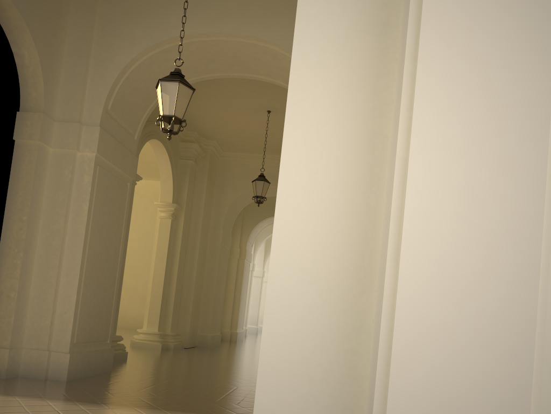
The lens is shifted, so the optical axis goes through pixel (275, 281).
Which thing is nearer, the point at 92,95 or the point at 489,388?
the point at 489,388

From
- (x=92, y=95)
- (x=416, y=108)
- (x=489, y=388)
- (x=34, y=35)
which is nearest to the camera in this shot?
(x=489, y=388)

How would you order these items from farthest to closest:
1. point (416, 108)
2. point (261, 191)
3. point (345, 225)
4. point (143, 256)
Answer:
point (143, 256) → point (261, 191) → point (345, 225) → point (416, 108)

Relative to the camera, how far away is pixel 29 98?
23.6 ft

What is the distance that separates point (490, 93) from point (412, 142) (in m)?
0.38

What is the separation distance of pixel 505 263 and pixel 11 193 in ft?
23.9

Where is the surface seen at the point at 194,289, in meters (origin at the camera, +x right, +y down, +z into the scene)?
(-2.56, 0.22, 14.87)

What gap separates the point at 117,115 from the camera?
26.1 ft

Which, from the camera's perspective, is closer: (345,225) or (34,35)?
(345,225)

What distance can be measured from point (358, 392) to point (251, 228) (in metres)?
18.4

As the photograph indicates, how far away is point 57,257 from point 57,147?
1.73m

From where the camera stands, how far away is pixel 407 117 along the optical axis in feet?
6.68

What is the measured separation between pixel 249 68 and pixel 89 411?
624 cm

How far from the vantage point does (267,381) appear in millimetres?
2376

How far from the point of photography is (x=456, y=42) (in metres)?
2.00

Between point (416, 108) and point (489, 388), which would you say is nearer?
point (489, 388)

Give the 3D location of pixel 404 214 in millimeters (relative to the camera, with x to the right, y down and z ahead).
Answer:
(539, -284, 1969)

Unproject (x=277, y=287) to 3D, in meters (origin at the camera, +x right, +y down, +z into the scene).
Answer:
(0.01, 0.02, 2.41)

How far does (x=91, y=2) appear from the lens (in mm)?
7570

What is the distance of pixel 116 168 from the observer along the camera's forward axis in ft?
26.8

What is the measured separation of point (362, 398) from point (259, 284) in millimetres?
27053

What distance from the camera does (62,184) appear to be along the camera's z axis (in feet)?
24.2

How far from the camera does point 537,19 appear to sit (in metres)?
1.97
